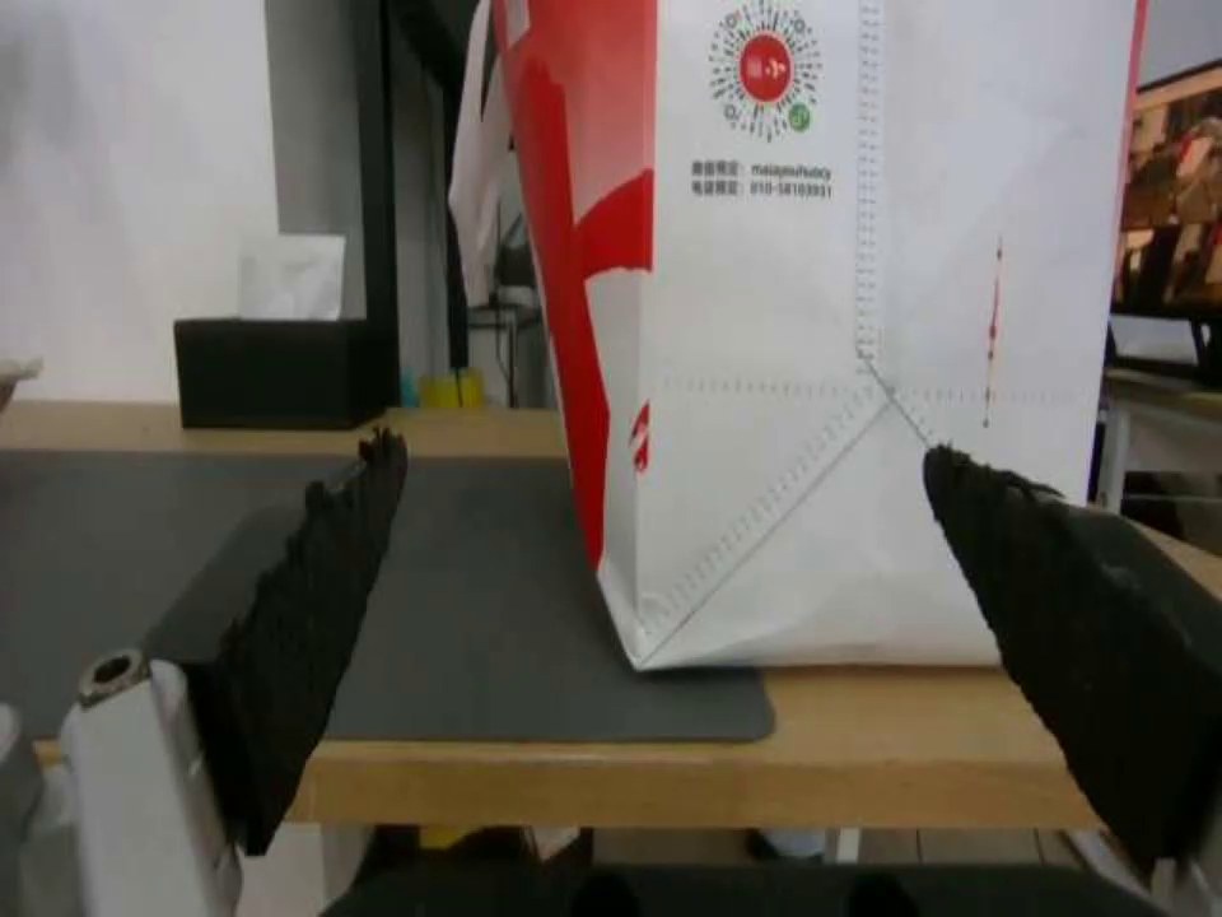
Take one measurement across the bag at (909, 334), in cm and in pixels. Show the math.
True size ≈ 24.9 cm
Edge pixels: (549, 334), (1105, 334)
Size in pixels = 1105 − 549 = 556 px
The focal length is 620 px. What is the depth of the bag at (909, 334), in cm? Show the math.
Depth = focal length × true size ÷ size in pixels = 620 × 24.9 ÷ 556 = 27.8 cm
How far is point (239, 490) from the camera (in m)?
0.510
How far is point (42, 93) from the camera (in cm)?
80.3
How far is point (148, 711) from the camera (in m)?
0.065
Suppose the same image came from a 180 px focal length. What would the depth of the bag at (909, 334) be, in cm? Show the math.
Depth = focal length × true size ÷ size in pixels = 180 × 24.9 ÷ 556 = 8.1 cm
